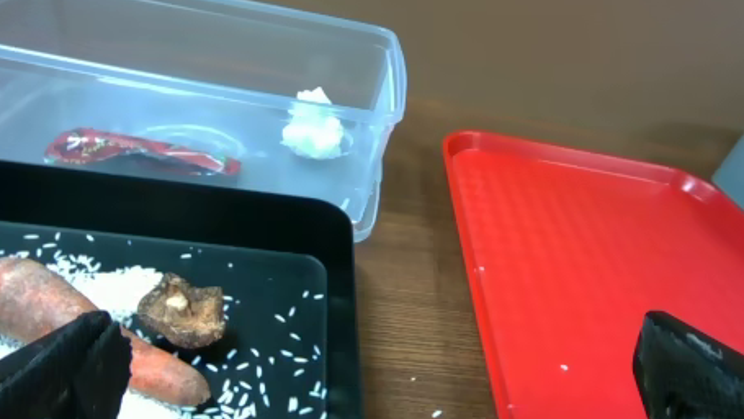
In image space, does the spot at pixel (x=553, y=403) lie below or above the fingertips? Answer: below
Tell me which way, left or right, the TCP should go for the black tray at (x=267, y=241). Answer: left
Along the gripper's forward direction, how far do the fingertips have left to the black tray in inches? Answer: 8.5 inches
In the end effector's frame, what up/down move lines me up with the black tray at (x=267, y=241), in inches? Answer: down: 5.3 inches
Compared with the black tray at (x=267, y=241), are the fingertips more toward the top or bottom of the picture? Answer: bottom
